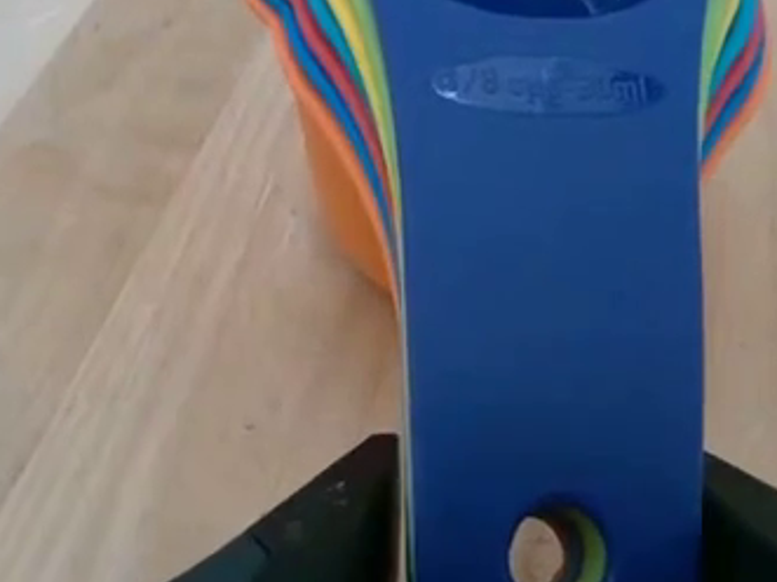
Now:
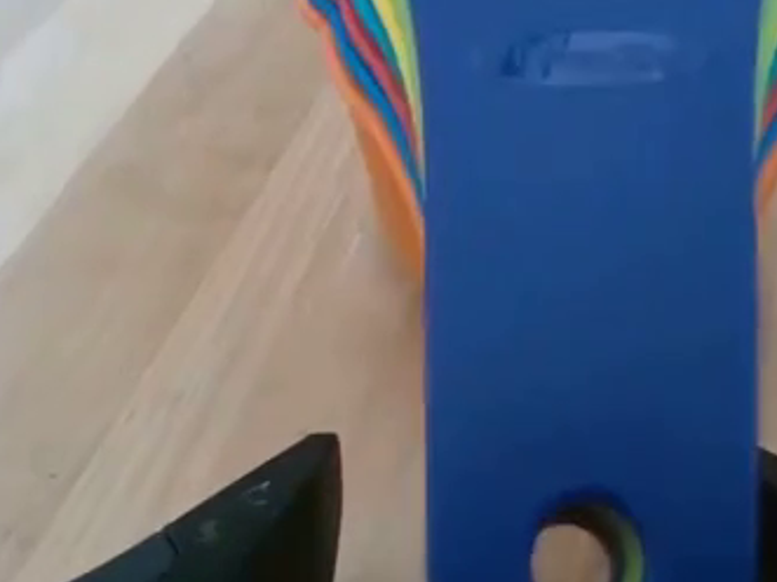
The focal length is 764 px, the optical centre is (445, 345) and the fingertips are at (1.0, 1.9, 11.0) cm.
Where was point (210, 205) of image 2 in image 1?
[134, 187]
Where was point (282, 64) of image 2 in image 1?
[201, 37]
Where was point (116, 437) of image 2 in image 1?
[56, 432]
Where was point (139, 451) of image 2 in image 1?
[82, 445]
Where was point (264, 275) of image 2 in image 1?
[198, 262]
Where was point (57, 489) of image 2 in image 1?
out of view
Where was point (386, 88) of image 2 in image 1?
[344, 94]
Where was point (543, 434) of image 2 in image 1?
[526, 449]
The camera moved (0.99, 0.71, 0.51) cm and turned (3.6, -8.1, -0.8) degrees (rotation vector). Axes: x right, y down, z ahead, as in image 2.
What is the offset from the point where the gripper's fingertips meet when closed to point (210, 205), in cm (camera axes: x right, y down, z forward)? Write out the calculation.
Match in image 1: (134, 187)
Lens distortion: small
Corrected for the turn = (134, 187) rotated by (-3.6, 8.1, 0.8) degrees = (258, 239)
Disparity in x = 258 - 210 = 48 px
Pixels from centre = 258 - 445 = -187 px
Depth = (focal length * move right - pixels from centre * move ahead) / disparity = (764 * 0.99 - (-187) * 0.51) / 48 = (756.36 - (-95.37)) / 48 = 851.73 / 48 = 17.7 cm
Right of the camera = (x - centre x) * depth / focal length = (210 - 445) * 17.7 / 764 = -5.4 cm
Down from the camera = (y - centre y) * depth / focal length = (205 - 345) * 17.7 / 764 = -3.2 cm
From the fingertips = (right, down, depth) - fingertips = (-5.4, -3.2, 17.7) - (1.0, 1.9, 11.0) = (-6.4, -5.1, 6.7) cm
Between the fingers? no
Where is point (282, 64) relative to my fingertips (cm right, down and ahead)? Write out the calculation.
Match in image 1: (201, 37)
Lens distortion: small
Corrected for the turn = (201, 37) rotated by (-3.6, 8.1, 0.8) degrees = (323, 98)
Disparity in x = 323 - 282 = 41 px
Pixels from centre = 323 - 445 = -122 px
Depth = (focal length * move right - pixels from centre * move ahead) / disparity = (764 * 0.99 - (-122) * 0.51) / 41 = (756.36 - (-62.22)) / 41 = 818.58 / 41 = 20.0 cm
Right of the camera = (x - centre x) * depth / focal length = (282 - 445) * 20.0 / 764 = -4.3 cm
Down from the camera = (y - centre y) * depth / focal length = (64 - 345) * 20.0 / 764 = -7.4 cm
From the fingertips = (right, down, depth) - fingertips = (-4.3, -7.4, 20.0) - (1.0, 1.9, 11.0) = (-5.3, -9.3, 9.0) cm
Between the fingers? no
